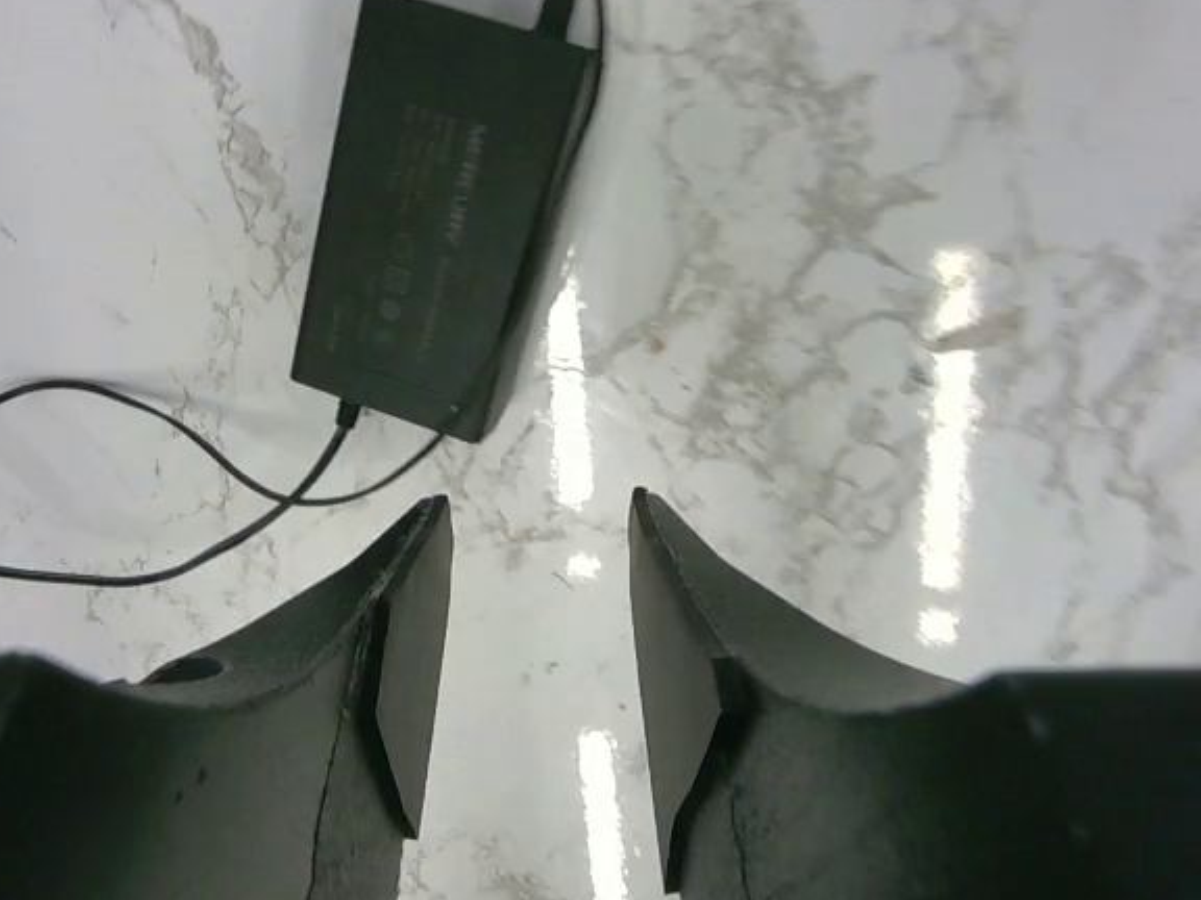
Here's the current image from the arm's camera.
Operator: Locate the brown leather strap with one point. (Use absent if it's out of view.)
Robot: absent
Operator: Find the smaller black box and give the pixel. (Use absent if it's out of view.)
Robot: (440, 211)
